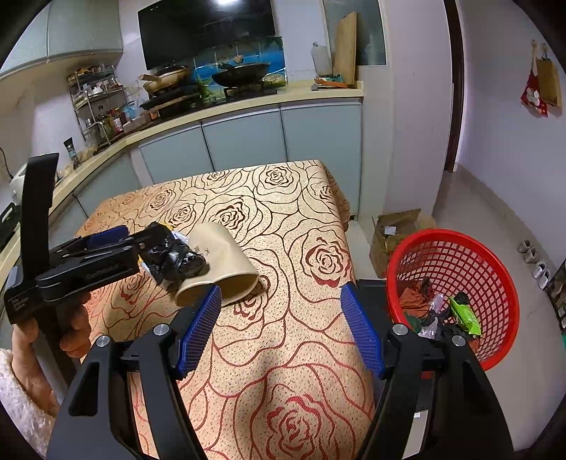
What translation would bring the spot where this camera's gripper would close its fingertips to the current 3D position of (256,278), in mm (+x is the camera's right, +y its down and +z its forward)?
(-25, 6, 73)

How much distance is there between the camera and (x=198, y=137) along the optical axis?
0.887m

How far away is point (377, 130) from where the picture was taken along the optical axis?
30.55 inches

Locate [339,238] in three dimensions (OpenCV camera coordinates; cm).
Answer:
(7.2, 0.7, 26.3)

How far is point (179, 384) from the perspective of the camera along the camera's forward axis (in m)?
0.148

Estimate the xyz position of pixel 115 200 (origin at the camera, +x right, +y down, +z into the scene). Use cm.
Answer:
(-47.1, -9.2, 48.5)

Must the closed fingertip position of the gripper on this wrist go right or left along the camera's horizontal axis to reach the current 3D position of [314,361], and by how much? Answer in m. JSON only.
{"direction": "right", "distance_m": 0.027}

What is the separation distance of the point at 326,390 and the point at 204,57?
5.332ft

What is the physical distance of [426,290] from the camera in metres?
0.295

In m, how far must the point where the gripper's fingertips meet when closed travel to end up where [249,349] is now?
0.087

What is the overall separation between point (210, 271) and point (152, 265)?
0.074m

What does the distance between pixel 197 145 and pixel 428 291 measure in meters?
1.023

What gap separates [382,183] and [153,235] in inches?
35.79

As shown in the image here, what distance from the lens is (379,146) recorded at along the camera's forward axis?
80.0 centimetres

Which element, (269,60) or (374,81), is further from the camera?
(269,60)

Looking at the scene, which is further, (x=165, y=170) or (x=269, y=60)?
(x=269, y=60)

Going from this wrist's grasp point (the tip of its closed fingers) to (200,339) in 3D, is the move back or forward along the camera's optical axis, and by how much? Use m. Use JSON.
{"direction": "back", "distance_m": 0.050}

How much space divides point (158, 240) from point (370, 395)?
0.229 metres

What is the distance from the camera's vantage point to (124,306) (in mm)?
220

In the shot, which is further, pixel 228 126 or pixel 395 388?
pixel 228 126

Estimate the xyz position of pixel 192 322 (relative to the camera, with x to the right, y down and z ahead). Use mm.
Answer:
(-36, 37, 79)

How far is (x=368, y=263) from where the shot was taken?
103.9 cm

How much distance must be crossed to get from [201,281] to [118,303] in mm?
160

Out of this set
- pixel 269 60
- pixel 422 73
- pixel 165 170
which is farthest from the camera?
pixel 269 60

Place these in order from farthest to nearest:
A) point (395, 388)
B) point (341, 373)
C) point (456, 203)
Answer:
point (456, 203) > point (341, 373) > point (395, 388)

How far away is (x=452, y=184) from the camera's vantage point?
1.475 meters

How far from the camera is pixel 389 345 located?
0.221ft
